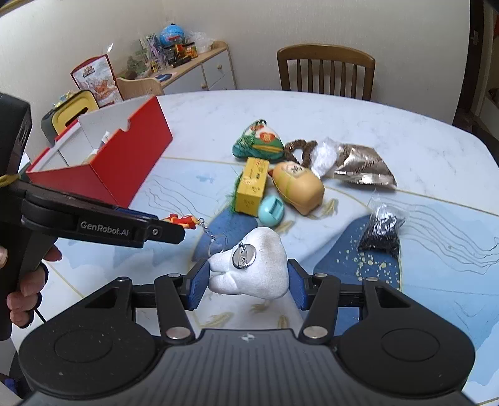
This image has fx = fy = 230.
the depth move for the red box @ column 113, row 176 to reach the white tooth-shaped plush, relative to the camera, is closer
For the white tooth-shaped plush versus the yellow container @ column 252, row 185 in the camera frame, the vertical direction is down.
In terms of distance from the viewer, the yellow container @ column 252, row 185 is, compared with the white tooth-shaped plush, farther.
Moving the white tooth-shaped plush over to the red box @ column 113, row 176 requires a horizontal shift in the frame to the left.
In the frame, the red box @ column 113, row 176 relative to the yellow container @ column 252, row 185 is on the left.
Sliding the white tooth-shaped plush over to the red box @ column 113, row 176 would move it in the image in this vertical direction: up.
